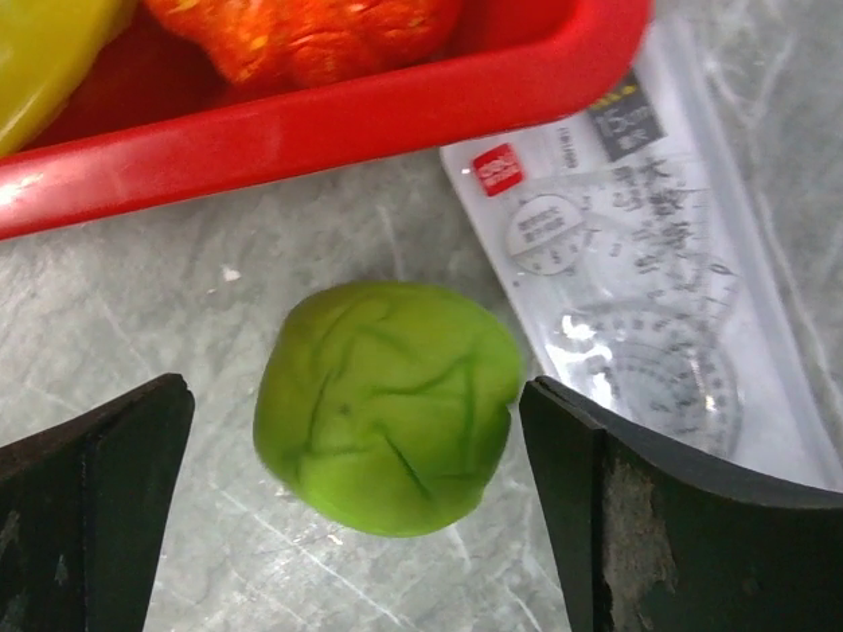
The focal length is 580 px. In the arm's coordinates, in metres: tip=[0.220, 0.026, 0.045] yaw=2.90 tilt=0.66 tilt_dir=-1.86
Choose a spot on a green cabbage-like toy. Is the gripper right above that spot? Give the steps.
Green cabbage-like toy: pixel (395, 366)
Going straight down, the gripper lands at: (353, 393)
Offset right in the picture ~ 0.009 m
Offset up in the picture ~ 0.012 m
Picture right, in the arm's axes = (cos(yaw), sin(yaw)) = (cos(2.90), sin(2.90)) = (-0.971, 0.239)
Picture up, in the arm's axes = (-sin(yaw), cos(yaw)) = (-0.239, -0.971)
Move = offset right * picture right + offset up * picture up = 0.009 * (-0.971, 0.239) + 0.012 * (-0.239, -0.971) = (-0.012, -0.010) m
Target = tip + move = (0.220, 0.026) + (-0.012, -0.010) = (0.208, 0.016) m
Distance to move = sqrt((-0.012)**2 + (-0.010)**2) = 0.016 m
Lined up (within 0.02 m)? 0.016 < 0.02, so yes
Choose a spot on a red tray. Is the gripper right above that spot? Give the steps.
Red tray: pixel (157, 140)
Going straight down, the gripper lands at: (353, 393)
Offset right in the picture ~ -0.033 m
Offset up in the picture ~ 0.059 m
Picture right, in the arm's axes = (cos(yaw), sin(yaw)) = (cos(2.90), sin(2.90)) = (-0.971, 0.239)
Picture up, in the arm's axes = (-sin(yaw), cos(yaw)) = (-0.239, -0.971)
Move = offset right * picture right + offset up * picture up = -0.033 * (-0.971, 0.239) + 0.059 * (-0.239, -0.971) = (0.018, -0.065) m
Target = tip + move = (0.220, 0.026) + (0.018, -0.065) = (0.238, -0.039) m
Distance to move = sqrt(0.018**2 + (-0.065)**2) = 0.067 m
Lined up (within 0.02 m)? 0.067 >= 0.02, so no
